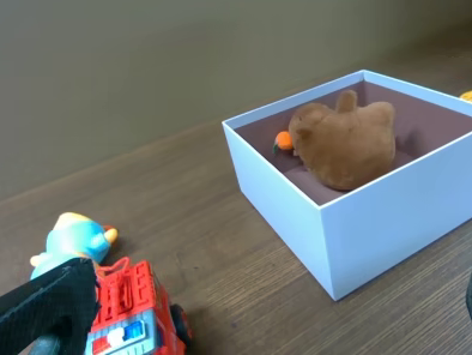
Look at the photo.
Depth-wise, along the approach, the plush at x=343, y=138 lies in front of the fingers by 28.1cm.
To reach the plush at x=343, y=138, the hand has to go right.
To point straight at the wheel, the robot's hand shifts in its camera picture down.
